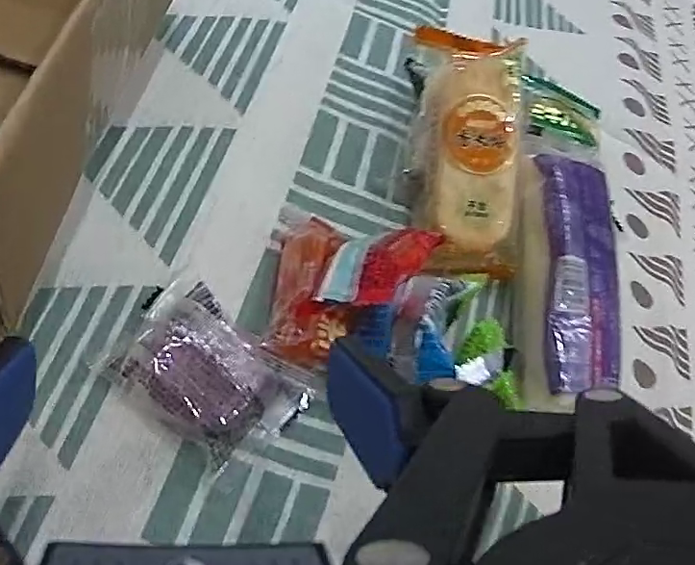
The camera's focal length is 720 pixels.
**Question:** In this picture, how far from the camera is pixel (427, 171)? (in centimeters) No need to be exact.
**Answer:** 29 cm.

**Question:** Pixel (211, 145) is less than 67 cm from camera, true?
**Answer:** Yes.

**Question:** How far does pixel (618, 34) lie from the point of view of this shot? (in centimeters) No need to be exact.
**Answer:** 46 cm.

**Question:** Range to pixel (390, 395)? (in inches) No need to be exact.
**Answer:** 4 in.

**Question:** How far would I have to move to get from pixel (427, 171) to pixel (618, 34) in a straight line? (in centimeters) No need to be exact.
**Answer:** 27 cm.

